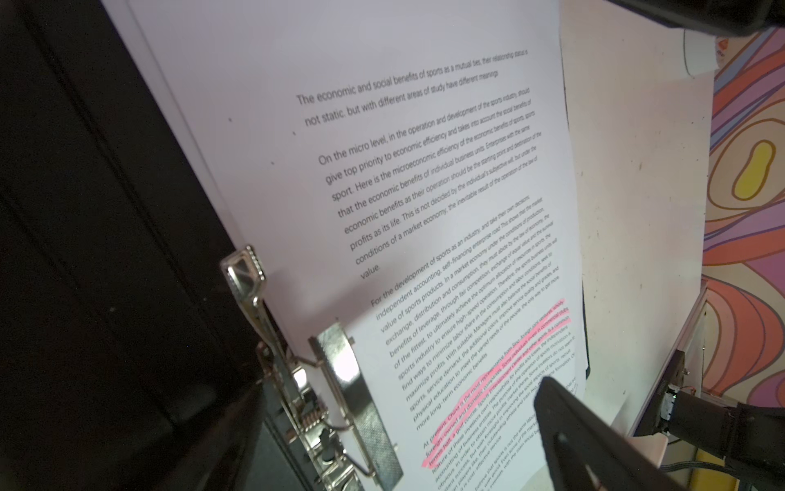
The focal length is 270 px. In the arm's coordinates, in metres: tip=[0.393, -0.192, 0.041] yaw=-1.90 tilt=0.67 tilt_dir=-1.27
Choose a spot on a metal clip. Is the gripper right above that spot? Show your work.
Metal clip: pixel (353, 395)
Where the gripper would land: (354, 361)
Error right in the image ≈ -0.013 m
Error up in the image ≈ 0.005 m, after correcting for the viewing angle (in raw pixels, the point is below the landing spot)
Image right, in the arm's axes = (cos(yaw), sin(yaw)) = (cos(-1.90), sin(-1.90)) = (-0.323, -0.946)
Image up, in the arm's axes = (-sin(yaw), cos(yaw)) = (0.946, -0.323)
Move = error right × image right + error up × image up = -0.013 × (-0.323, -0.946) + 0.005 × (0.946, -0.323) = (0.009, 0.011) m
Target = tip + move = (0.393, -0.192) + (0.009, 0.011) = (0.402, -0.181) m
Length of the move = √(0.009² + 0.011²) = 0.014 m
Lined up (within 0.02 m)? 0.014 < 0.02, so yes
